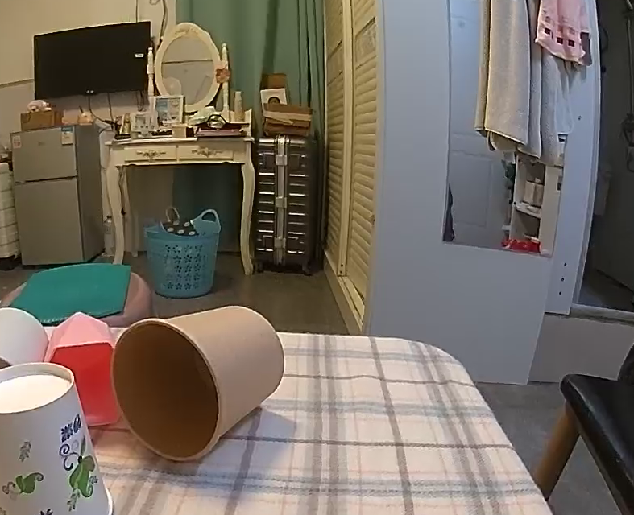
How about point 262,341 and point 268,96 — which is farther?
point 268,96

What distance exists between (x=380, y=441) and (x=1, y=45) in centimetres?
338.8

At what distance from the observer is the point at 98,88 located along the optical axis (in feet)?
8.714

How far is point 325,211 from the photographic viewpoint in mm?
2681

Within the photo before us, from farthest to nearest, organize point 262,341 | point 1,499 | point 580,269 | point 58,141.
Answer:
point 58,141, point 580,269, point 262,341, point 1,499

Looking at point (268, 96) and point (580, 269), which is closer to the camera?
point (580, 269)

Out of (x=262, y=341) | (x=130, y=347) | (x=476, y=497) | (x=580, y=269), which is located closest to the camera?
(x=476, y=497)

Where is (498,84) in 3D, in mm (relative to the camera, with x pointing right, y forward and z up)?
(531, 1299, 509)

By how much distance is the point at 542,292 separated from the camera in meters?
1.500

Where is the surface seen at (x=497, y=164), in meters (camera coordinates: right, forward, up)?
(0.557, 1.443, 0.303)

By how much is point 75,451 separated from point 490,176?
1448 mm

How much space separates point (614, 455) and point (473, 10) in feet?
4.268

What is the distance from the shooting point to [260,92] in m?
2.752

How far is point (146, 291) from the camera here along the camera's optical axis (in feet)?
2.510

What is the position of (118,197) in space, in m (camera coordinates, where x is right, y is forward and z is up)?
(-1.023, 2.474, 0.348)

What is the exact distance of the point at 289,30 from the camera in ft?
8.871

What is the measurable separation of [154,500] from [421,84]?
132.1cm

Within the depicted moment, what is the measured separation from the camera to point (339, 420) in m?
0.338

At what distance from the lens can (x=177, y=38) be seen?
261.0 cm

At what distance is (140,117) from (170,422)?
8.702 feet

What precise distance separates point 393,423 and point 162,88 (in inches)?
107.23

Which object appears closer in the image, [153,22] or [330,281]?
[330,281]

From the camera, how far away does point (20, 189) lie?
2420 millimetres
